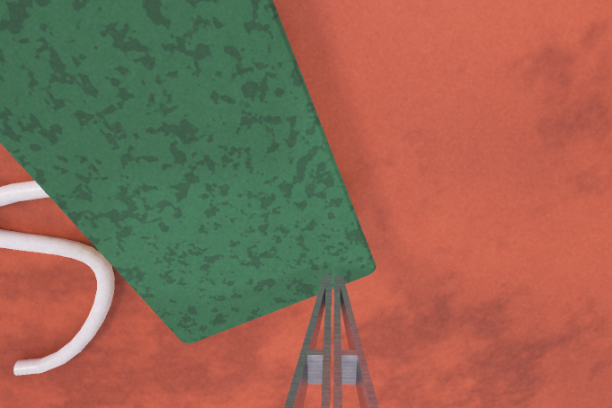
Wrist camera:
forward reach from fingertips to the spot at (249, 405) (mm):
42
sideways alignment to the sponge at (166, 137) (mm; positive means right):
-39
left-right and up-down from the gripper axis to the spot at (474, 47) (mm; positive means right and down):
44, -60
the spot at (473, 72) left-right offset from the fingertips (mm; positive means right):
45
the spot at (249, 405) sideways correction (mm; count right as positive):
-42
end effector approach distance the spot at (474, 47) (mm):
38
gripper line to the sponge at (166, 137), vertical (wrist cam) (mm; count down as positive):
-43
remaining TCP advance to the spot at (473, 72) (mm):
39
